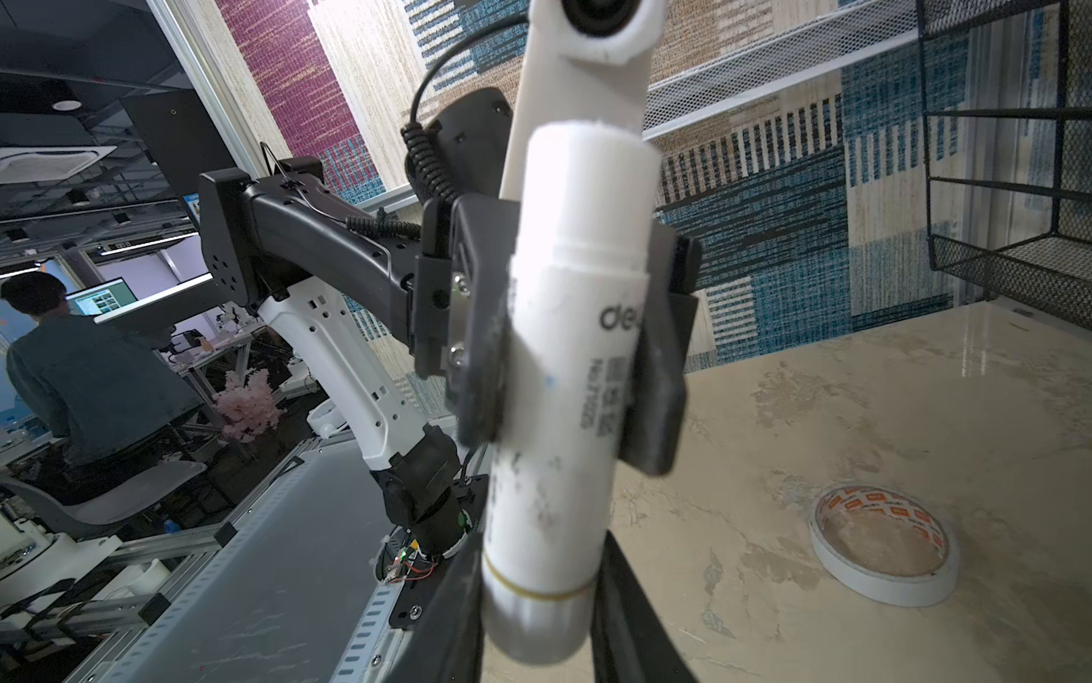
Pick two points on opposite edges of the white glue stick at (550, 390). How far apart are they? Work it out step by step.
Real span ≈ 2.0 cm
Edges: (506, 384), (625, 402)
Apparent span = √((625 - 506)² + (402 - 384)²) = 120 px
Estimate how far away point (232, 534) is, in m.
0.670
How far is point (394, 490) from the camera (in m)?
0.407
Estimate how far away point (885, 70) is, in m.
0.500
